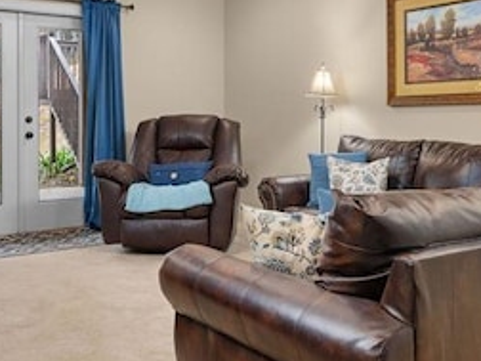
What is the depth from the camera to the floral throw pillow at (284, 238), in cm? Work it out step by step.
Edges: (243, 221), (326, 221)
True span parallel to the image plane ≈ 25.7 cm
Apparent span = 326 - 243 = 83 px
Focal length ≈ 630 px
Depth = focal length · true span / apparent span = 630 · 25.7 / 83 = 195.1 cm
